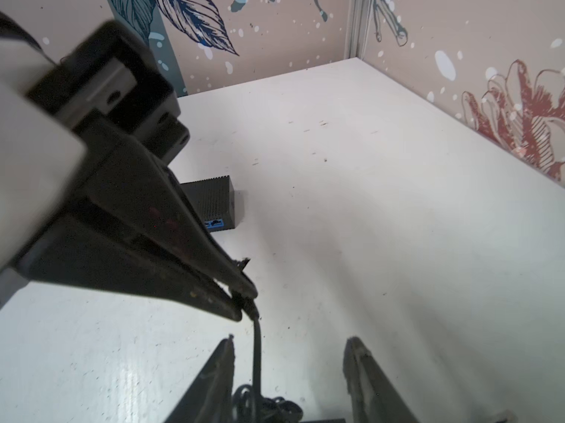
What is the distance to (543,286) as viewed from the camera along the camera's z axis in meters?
0.243

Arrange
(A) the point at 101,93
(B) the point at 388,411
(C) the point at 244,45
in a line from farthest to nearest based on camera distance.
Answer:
1. (C) the point at 244,45
2. (A) the point at 101,93
3. (B) the point at 388,411

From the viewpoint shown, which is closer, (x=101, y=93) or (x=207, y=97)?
(x=101, y=93)

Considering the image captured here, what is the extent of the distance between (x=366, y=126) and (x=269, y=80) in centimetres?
26.9

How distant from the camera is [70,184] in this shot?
0.078 metres

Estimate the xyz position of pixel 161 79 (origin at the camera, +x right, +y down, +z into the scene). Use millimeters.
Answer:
(-48, -50, 102)

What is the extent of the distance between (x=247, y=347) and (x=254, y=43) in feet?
2.019

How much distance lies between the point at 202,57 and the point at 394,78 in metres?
0.456

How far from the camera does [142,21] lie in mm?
504

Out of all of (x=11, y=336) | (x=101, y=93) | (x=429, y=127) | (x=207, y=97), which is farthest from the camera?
(x=207, y=97)

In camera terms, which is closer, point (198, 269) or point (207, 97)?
point (198, 269)

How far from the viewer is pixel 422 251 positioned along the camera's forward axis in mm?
277

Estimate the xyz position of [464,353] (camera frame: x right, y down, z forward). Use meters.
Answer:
(0.156, 0.114, 0.213)

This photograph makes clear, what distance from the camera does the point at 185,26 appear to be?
533 mm

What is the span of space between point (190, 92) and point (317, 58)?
0.345m

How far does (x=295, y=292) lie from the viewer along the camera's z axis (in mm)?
259

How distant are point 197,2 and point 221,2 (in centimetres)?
4.9

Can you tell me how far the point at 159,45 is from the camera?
53.9 cm

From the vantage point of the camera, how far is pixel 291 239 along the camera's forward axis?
29.9 centimetres

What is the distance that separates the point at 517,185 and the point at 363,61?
1.651 ft

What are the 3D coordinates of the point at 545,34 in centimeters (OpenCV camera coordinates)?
(36.2, -22.8, 32.7)

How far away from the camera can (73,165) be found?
7.9 cm

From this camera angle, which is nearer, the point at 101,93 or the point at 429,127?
the point at 101,93
